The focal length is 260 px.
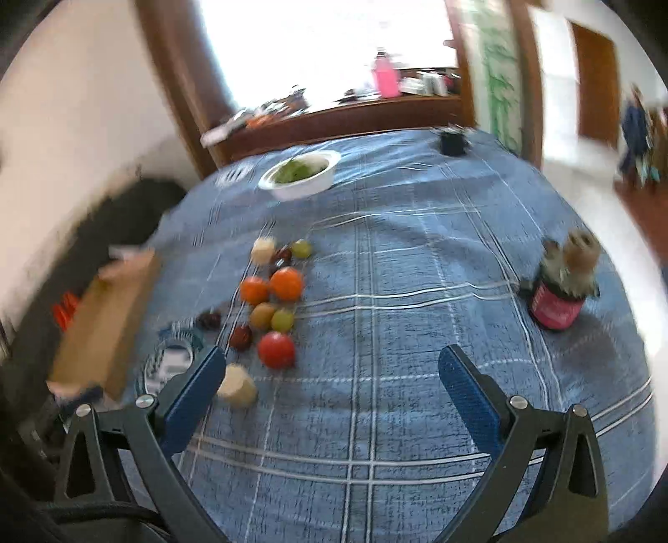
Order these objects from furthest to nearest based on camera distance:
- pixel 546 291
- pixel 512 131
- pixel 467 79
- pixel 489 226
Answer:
pixel 512 131, pixel 467 79, pixel 489 226, pixel 546 291

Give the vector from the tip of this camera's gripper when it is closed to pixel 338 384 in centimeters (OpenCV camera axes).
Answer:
(0.5, 5.1, 6.5)

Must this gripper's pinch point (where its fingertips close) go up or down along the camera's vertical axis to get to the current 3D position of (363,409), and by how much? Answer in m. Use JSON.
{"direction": "down", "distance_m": 0.064}

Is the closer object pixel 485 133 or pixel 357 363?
pixel 357 363

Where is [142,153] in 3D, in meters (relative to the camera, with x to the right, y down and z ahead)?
(-1.174, -0.762, 1.150)

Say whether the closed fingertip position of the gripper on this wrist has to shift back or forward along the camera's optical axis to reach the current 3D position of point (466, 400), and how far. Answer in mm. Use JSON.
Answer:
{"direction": "back", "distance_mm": 53}

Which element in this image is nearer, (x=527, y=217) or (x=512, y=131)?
(x=527, y=217)

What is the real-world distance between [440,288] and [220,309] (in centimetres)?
25.2

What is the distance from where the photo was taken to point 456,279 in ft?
0.770

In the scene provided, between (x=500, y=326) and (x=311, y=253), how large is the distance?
0.234 m

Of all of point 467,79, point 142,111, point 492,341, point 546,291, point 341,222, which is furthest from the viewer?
point 142,111

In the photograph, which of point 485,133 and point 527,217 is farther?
point 485,133

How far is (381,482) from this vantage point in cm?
12.8

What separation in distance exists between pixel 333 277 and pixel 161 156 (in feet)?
5.442

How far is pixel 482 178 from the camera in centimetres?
33.8

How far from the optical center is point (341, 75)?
86.0 cm

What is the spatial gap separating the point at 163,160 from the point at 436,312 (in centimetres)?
176.9

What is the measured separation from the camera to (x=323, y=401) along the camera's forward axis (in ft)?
0.612

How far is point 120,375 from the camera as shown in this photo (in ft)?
0.784

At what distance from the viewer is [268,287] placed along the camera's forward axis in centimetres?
27.7

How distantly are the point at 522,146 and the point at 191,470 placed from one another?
46.62 inches

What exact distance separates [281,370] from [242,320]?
0.086 meters

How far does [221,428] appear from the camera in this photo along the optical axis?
18.5cm

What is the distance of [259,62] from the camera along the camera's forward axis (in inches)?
35.39

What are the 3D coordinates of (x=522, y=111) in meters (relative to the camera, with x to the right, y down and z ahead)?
(0.682, -0.585, 0.581)

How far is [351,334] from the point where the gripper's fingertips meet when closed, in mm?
100

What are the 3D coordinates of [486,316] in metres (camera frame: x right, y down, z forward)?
(0.137, 0.036, 0.196)
